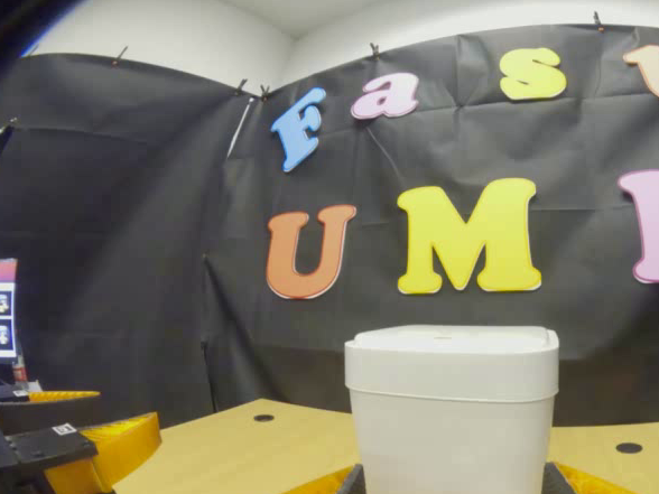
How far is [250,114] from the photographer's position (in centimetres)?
138.3

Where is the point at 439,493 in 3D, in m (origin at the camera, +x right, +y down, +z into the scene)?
(0.084, 0.258, 0.250)

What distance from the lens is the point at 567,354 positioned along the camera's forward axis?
23.83 inches

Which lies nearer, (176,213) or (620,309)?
(620,309)

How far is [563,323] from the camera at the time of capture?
62.5cm

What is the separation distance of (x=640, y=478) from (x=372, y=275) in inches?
31.17

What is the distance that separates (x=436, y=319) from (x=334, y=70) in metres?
1.108

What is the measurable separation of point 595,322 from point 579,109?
63.5 cm

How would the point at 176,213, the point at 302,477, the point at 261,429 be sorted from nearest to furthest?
the point at 302,477
the point at 261,429
the point at 176,213

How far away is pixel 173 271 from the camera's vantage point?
3.703 ft

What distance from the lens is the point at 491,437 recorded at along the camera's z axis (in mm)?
234

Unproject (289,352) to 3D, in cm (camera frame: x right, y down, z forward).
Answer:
(-12.8, 33.6, 101.7)

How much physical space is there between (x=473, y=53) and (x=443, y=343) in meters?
1.098

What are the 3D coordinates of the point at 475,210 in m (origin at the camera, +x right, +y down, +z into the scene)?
(0.337, -0.108, 0.804)

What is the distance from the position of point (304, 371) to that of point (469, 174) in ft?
2.470

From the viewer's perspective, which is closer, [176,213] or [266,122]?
[176,213]

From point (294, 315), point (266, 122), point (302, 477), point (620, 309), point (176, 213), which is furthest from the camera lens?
point (266, 122)

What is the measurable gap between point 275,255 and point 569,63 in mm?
1094

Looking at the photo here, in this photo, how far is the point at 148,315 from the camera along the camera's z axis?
1031 millimetres

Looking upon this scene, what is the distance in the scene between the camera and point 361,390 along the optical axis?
1.001ft

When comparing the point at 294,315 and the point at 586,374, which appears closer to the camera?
the point at 586,374

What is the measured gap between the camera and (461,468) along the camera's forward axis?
0.798ft

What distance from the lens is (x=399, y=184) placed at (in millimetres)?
945
